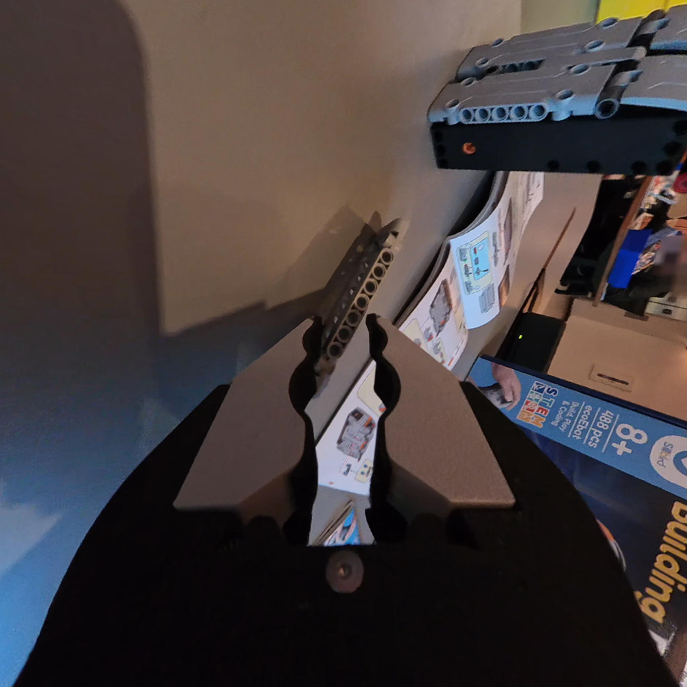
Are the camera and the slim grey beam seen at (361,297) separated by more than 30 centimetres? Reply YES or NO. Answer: NO
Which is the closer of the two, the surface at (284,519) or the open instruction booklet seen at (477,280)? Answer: the surface at (284,519)
